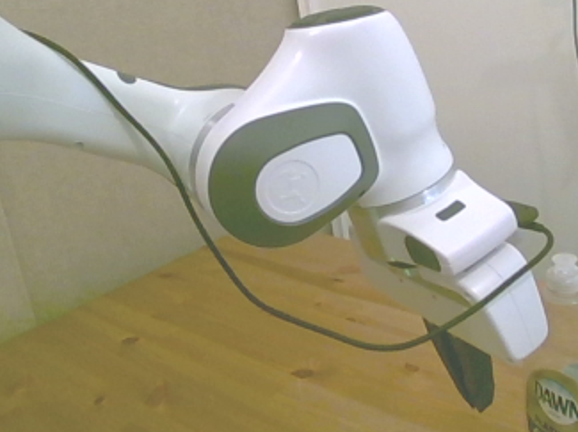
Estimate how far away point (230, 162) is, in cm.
41.6
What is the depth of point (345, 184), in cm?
43.6
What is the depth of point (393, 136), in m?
0.461
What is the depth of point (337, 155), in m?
0.430
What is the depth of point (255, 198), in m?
0.417
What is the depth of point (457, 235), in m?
0.453
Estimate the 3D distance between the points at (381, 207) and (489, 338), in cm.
11.6
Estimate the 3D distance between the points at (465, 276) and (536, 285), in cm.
5.1
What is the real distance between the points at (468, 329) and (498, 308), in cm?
5.5
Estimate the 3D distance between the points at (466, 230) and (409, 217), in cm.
4.2
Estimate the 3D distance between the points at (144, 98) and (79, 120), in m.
0.047
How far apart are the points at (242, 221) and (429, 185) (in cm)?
13.3
